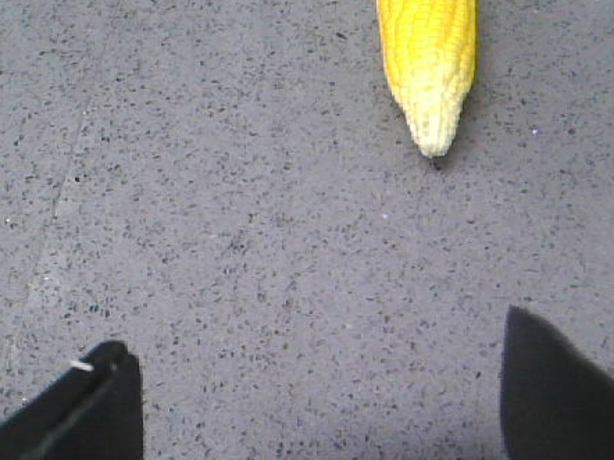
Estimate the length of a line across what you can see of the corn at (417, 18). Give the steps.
Physical size ≈ 4.6 cm
Edges: (378, 18), (477, 18)
Size in pixels = 477 - 378 = 99 px
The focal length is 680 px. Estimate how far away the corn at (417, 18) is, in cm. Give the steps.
Depth = focal length × physical size / size in pixels = 680 × 4.6 / 99 = 31.6 cm
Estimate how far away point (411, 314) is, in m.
0.283
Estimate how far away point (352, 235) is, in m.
0.302
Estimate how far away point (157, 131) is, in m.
0.332
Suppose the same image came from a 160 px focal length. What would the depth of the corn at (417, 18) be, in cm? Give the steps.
Depth = focal length × physical size / size in pixels = 160 × 4.6 / 99 = 7.4 cm
